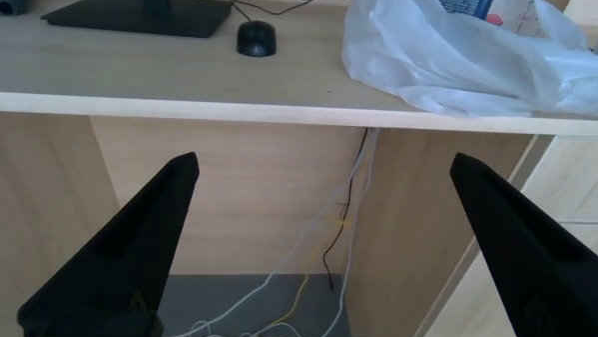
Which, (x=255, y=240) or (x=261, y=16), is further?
(x=255, y=240)

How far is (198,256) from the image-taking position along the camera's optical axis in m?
1.104

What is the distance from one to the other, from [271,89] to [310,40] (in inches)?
7.26

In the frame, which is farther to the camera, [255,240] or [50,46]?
[255,240]

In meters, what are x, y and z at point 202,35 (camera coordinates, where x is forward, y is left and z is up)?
(0.448, 0.135, 0.183)

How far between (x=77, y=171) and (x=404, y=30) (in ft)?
2.522

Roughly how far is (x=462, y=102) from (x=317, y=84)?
146 mm

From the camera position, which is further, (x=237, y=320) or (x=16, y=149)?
(x=237, y=320)

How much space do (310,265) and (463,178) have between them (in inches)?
42.98

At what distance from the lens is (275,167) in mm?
905

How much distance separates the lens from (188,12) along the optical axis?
20.21 inches

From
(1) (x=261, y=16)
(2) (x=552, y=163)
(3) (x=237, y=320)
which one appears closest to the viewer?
(2) (x=552, y=163)

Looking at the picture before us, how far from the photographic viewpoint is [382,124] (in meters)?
0.314

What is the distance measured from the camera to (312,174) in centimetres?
92.5

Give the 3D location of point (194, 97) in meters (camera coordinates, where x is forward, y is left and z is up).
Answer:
(0.299, 0.098, 0.065)

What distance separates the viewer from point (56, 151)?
0.676 meters

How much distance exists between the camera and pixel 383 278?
789 millimetres

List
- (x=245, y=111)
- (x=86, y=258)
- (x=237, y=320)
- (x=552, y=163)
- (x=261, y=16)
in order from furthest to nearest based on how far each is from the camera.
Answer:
(x=237, y=320), (x=261, y=16), (x=552, y=163), (x=245, y=111), (x=86, y=258)

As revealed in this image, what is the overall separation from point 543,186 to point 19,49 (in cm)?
63.4

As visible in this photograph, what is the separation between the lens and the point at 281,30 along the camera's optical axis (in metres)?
0.502

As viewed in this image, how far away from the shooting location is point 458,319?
56.5 centimetres

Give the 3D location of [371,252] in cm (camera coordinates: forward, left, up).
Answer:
(87.6, -19.5, -23.0)

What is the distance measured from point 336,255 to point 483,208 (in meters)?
1.064
